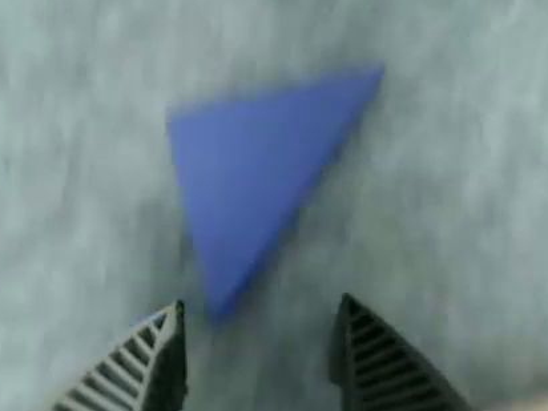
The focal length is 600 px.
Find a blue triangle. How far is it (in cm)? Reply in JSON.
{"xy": [252, 156], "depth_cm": 13.0}
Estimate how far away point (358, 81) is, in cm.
13.2
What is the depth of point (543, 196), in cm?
12.9
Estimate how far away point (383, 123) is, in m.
0.136
